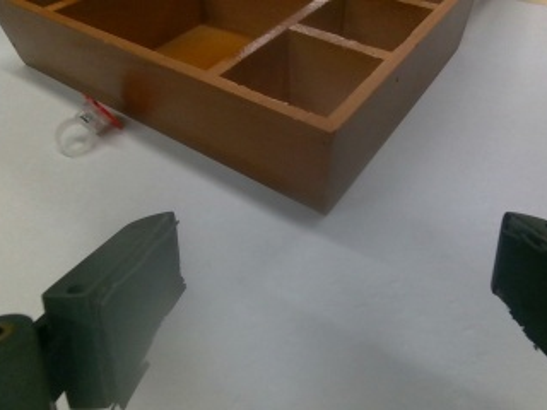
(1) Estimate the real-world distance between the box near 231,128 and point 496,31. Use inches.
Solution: 9.6in
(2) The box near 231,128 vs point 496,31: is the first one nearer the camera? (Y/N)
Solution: Y
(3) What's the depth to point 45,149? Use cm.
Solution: 22.0cm
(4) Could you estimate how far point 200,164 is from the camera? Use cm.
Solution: 20.2cm
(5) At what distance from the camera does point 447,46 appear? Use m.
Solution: 0.232m
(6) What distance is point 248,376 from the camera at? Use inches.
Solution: 5.2in
